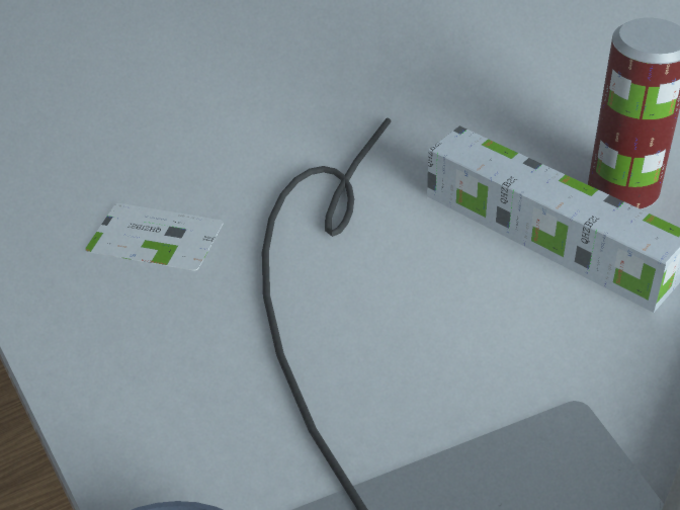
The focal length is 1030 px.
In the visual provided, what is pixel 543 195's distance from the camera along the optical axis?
69.1 cm

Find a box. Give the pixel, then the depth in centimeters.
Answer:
(559, 217), 68.1 centimeters

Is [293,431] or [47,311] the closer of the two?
[293,431]

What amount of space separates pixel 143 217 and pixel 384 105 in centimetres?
22.5

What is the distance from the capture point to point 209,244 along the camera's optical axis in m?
0.734

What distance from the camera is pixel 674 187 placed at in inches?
30.02

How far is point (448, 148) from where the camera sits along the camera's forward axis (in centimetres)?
73.3

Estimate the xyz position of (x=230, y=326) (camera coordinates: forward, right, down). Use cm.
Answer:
(67.6, -7.2, 4.7)

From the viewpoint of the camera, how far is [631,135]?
69.4cm

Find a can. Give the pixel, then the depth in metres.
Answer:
(640,109), 0.679 metres

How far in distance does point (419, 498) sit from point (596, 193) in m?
0.249

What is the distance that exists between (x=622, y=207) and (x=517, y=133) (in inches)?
6.33

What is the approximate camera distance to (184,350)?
26.07 inches

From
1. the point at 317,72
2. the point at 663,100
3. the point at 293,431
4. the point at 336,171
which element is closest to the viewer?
the point at 293,431

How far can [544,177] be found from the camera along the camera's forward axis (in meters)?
0.705

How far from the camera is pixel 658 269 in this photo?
64.6 centimetres

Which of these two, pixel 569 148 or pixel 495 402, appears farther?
pixel 569 148

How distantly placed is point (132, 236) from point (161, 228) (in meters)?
0.022

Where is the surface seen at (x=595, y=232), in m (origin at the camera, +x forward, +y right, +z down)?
(0.666, 0.167, -0.015)
